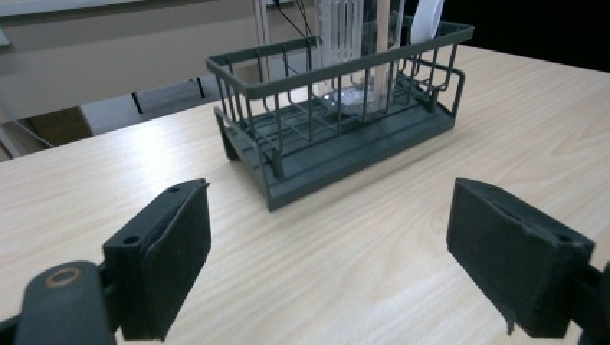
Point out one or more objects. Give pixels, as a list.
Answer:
- wire basket (338, 135)

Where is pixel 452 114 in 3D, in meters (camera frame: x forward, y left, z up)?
(0.346, -0.164, 0.065)

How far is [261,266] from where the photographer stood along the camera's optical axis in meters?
0.22

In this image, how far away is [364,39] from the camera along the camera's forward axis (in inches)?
10.26

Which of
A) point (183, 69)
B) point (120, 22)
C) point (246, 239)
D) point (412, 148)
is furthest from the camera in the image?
point (183, 69)

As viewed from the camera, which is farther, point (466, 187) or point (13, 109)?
point (13, 109)

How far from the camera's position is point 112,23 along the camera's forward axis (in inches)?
48.39

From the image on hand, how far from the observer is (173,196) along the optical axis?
84 mm

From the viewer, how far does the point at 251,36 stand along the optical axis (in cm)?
155.9

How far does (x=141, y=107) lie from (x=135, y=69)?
0.75 meters

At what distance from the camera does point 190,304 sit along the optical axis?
19.7cm

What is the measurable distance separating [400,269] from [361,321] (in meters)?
0.05

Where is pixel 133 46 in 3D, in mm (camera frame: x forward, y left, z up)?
(1312, 728, 535)

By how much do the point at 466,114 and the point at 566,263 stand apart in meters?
0.37

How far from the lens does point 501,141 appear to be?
1.108 ft

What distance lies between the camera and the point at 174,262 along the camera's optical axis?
0.247 ft

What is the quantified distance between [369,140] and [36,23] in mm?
1422

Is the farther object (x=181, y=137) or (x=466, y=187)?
(x=181, y=137)
